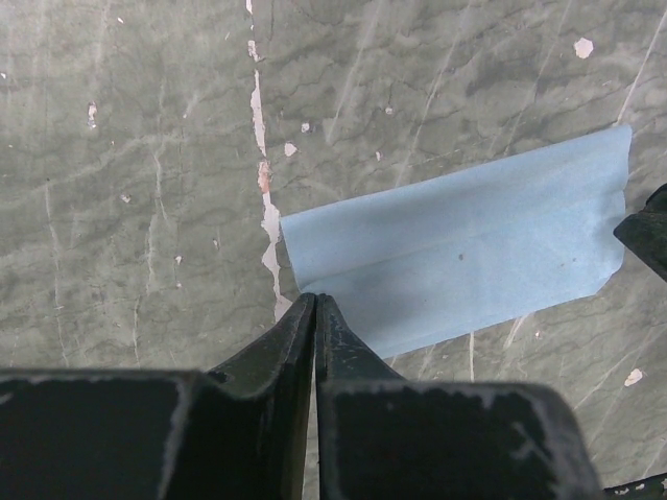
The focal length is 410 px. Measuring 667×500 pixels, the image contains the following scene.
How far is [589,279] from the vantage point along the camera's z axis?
6.96 inches

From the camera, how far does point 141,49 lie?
0.12 m

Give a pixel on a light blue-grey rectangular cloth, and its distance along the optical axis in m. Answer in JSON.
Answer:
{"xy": [459, 250], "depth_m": 0.159}

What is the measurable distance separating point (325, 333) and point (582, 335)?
146mm

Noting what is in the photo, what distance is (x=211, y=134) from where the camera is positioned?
0.13m

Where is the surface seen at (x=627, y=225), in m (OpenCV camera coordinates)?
(0.117, -0.009, 0.161)

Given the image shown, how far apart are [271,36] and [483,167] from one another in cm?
8.6

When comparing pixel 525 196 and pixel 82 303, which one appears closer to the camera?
pixel 82 303

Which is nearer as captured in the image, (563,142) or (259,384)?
(259,384)

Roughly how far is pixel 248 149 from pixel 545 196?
0.12 meters

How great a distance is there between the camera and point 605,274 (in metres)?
0.18

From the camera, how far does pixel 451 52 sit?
13.7 centimetres

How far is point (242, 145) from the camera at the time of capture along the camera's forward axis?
0.13 metres

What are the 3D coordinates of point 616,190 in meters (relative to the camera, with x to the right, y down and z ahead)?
(0.116, -0.024, 0.166)

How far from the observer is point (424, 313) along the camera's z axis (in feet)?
0.54

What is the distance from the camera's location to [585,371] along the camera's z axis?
194 millimetres

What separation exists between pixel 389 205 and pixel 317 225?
1.07 inches

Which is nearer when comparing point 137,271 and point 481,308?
point 137,271
